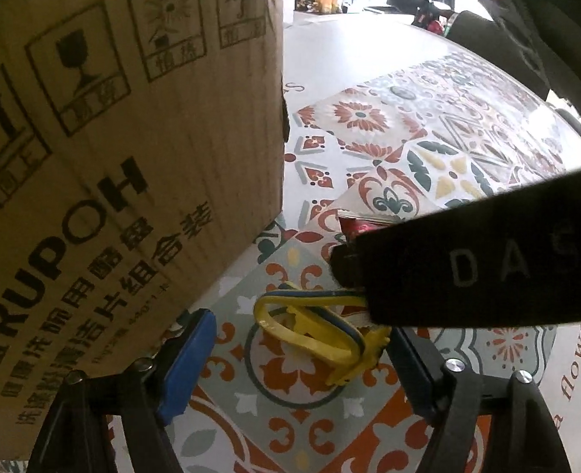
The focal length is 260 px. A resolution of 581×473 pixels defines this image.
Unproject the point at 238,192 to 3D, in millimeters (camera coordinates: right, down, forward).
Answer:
(-22, -18, 107)

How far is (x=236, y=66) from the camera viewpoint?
64mm

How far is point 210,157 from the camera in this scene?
81 mm

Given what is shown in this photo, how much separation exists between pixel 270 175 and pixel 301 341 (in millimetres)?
77

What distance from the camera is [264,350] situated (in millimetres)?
121

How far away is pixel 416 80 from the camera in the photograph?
281 millimetres

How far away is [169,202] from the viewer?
3.05 inches

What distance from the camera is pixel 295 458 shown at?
0.09m

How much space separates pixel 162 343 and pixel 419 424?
0.469 feet

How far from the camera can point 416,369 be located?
7.1 cm

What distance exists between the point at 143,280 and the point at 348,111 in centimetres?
22.1

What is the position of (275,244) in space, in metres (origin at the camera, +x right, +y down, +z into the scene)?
(-0.009, 0.005, 0.151)

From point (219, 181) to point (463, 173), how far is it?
20.2 centimetres

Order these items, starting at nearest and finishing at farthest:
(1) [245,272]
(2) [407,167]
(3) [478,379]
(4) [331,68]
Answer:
1. (3) [478,379]
2. (1) [245,272]
3. (2) [407,167]
4. (4) [331,68]

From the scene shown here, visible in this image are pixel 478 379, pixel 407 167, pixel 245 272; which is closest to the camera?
pixel 478 379

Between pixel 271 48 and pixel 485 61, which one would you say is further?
pixel 485 61

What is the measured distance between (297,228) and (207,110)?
9.9 centimetres

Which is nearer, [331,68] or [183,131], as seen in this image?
[183,131]

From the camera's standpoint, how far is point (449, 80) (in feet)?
0.97

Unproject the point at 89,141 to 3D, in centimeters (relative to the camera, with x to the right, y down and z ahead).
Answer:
(-4.5, -2.1, 4.3)

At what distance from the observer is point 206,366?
11.6 centimetres

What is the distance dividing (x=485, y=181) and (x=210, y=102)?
0.752 feet

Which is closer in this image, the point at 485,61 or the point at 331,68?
the point at 331,68
